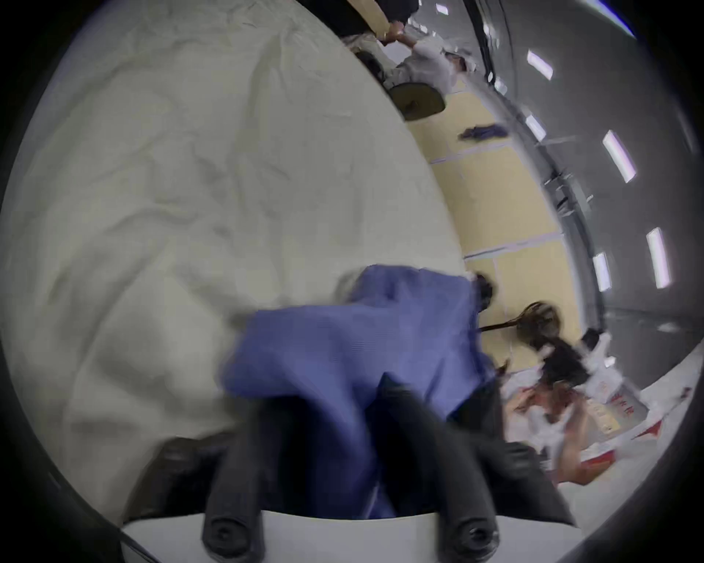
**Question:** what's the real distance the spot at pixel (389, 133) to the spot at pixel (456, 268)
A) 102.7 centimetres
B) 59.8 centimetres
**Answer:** B)

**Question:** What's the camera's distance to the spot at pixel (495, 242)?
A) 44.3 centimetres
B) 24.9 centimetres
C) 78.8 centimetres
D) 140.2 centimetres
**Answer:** D)

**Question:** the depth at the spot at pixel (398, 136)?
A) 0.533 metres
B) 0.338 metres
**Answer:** A)

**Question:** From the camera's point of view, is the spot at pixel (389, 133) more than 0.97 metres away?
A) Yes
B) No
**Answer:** B)

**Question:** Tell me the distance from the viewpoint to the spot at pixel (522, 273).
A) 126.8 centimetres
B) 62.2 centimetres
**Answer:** A)

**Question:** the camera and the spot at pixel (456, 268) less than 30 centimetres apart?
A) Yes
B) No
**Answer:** B)

